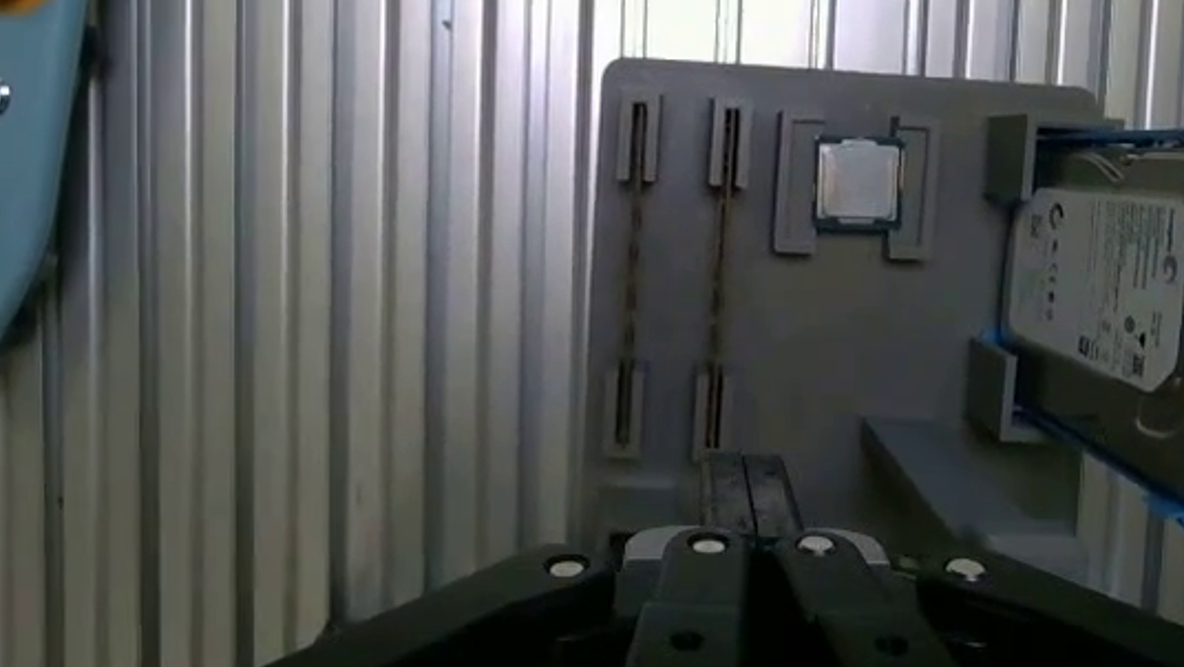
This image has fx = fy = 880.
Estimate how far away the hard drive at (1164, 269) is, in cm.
25.9
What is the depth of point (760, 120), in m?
0.35
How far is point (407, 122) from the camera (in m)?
0.36
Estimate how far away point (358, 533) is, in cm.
37.0
